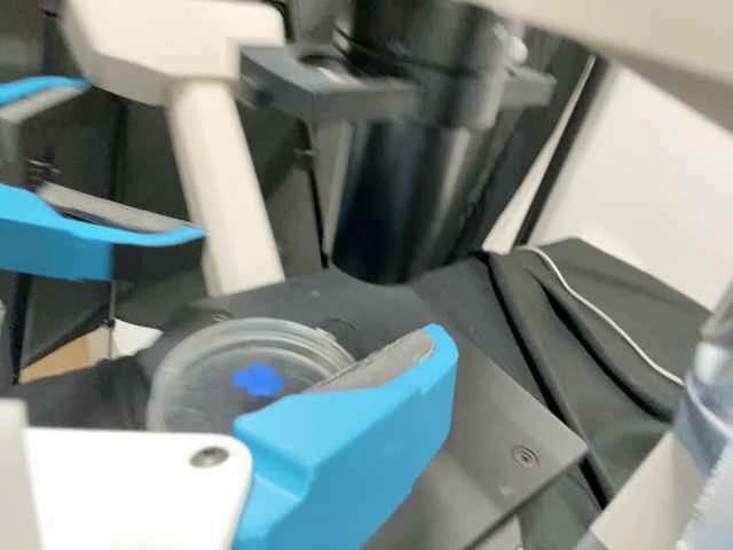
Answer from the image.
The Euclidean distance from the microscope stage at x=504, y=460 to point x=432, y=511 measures 48 mm.
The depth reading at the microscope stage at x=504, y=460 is 245 mm.
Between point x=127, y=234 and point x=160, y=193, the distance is 815 mm.
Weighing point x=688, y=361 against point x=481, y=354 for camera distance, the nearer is point x=481, y=354.
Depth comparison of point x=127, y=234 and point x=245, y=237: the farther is point x=245, y=237.
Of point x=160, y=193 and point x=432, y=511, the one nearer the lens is point x=432, y=511.
